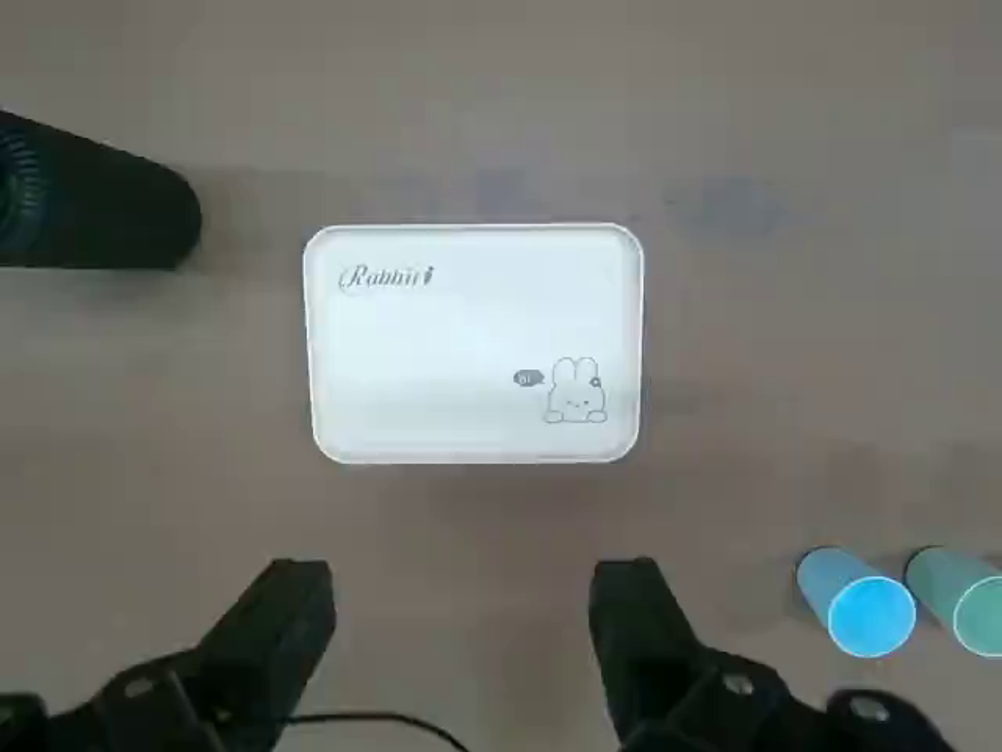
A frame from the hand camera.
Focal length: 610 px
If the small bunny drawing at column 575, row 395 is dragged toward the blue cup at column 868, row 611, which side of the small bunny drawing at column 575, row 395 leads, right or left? right
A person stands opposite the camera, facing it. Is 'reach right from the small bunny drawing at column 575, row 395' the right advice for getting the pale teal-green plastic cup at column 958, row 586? no
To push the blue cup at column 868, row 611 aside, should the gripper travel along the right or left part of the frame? right
